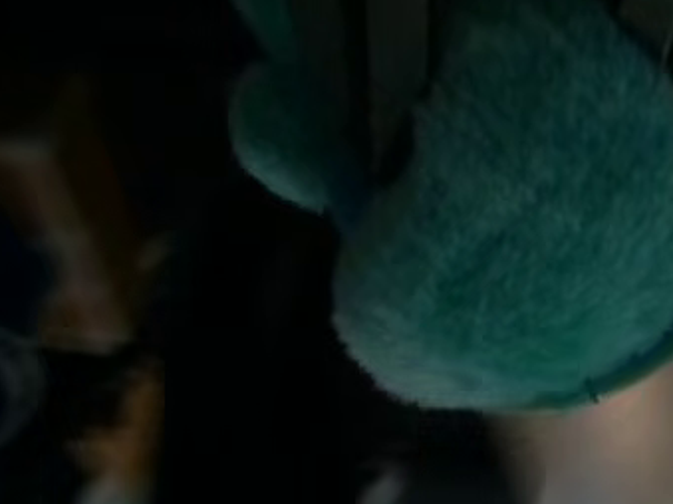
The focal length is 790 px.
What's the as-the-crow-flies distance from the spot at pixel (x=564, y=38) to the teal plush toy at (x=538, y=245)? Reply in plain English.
Taking depth into account, the spot at pixel (x=564, y=38) and the teal plush toy at (x=538, y=245) are 0.019 m apart.

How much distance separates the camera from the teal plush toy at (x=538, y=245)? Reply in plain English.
The teal plush toy at (x=538, y=245) lies at roughly 0.074 m from the camera.

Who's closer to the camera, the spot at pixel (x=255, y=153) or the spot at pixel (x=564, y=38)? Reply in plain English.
Of the spot at pixel (x=255, y=153) and the spot at pixel (x=564, y=38), the camera is closer to the spot at pixel (x=564, y=38).

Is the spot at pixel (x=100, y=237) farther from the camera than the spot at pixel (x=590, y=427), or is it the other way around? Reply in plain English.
Given the spot at pixel (x=100, y=237) and the spot at pixel (x=590, y=427), the farther one from the lens is the spot at pixel (x=100, y=237).

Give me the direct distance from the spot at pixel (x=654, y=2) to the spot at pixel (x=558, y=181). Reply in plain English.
Taking depth into account, the spot at pixel (x=654, y=2) and the spot at pixel (x=558, y=181) are 0.018 m apart.

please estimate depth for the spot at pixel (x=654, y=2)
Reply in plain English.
Measured from the camera, the spot at pixel (x=654, y=2) is 0.068 m away.

